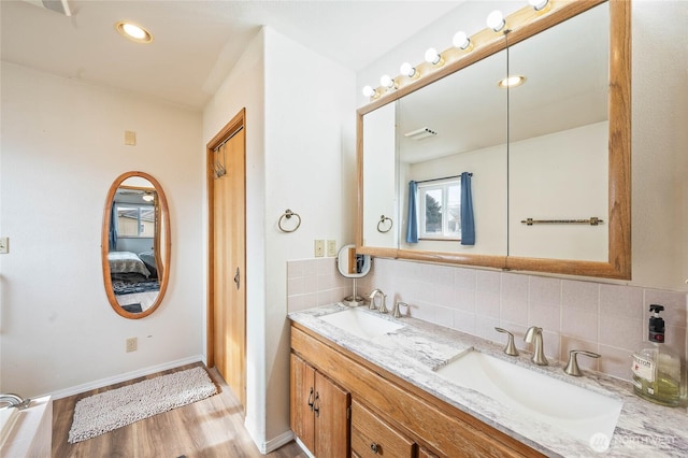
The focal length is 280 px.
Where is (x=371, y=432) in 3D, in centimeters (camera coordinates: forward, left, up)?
(112, -11, -83)

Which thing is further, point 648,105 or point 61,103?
point 61,103

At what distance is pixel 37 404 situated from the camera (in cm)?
129

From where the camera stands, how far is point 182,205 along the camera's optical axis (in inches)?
103

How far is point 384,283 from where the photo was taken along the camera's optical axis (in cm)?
180

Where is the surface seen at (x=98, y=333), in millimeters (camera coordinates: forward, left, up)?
(2248, 2005, -855)

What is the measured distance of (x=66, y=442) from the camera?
66.2 inches

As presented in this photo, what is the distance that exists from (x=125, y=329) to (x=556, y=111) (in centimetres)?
325

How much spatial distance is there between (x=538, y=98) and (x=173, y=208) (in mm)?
2810

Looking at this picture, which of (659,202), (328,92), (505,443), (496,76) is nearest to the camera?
(505,443)

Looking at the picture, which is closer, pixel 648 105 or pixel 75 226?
pixel 648 105

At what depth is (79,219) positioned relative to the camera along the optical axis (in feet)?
7.14

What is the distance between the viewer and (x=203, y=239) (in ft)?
8.91

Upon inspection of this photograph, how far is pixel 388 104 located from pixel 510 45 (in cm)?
67

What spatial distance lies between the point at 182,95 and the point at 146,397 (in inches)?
97.4

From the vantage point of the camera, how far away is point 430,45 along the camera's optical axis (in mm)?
1520

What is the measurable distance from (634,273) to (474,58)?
3.40 feet

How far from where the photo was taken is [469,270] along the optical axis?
135cm

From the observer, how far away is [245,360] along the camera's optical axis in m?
1.89

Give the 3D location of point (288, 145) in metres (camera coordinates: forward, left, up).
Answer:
(1.67, 0.34, 0.51)

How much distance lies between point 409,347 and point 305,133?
1352 mm

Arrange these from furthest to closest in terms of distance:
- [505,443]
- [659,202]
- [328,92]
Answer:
[328,92] > [659,202] > [505,443]

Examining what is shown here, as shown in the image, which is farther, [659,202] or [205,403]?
[205,403]
